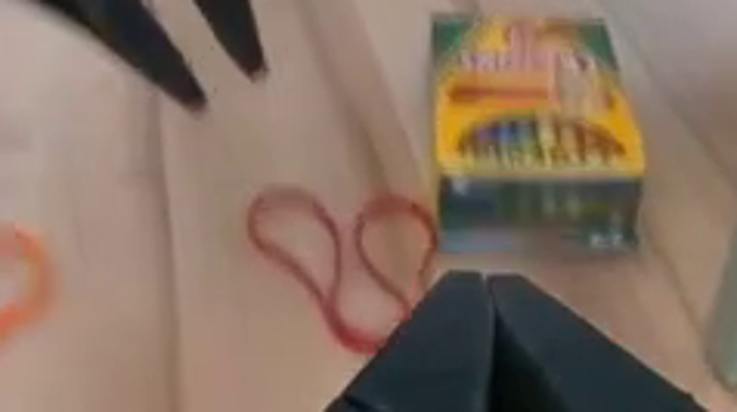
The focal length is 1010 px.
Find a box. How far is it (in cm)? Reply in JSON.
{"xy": [540, 147], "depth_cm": 35.2}
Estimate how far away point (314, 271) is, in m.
0.339
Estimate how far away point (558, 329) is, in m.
0.088
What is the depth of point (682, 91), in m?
0.425
